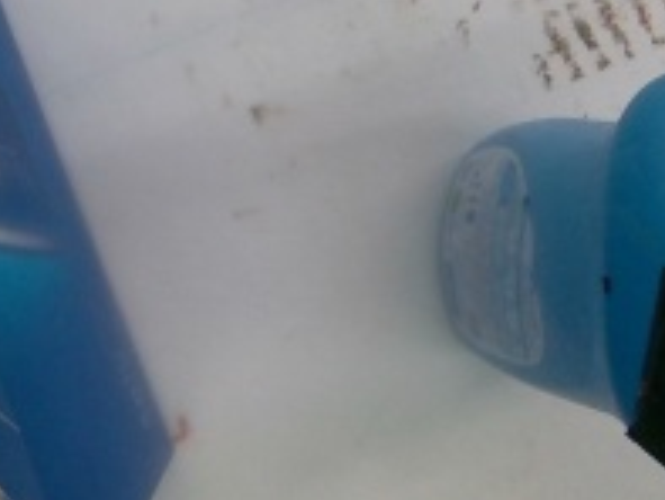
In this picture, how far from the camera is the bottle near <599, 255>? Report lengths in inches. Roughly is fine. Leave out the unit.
6

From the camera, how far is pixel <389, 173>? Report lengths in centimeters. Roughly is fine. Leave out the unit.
31

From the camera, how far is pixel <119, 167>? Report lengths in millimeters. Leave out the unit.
297

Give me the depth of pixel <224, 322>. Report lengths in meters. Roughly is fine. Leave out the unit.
0.30

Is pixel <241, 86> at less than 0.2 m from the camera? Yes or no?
no

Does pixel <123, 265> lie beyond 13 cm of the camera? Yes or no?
yes

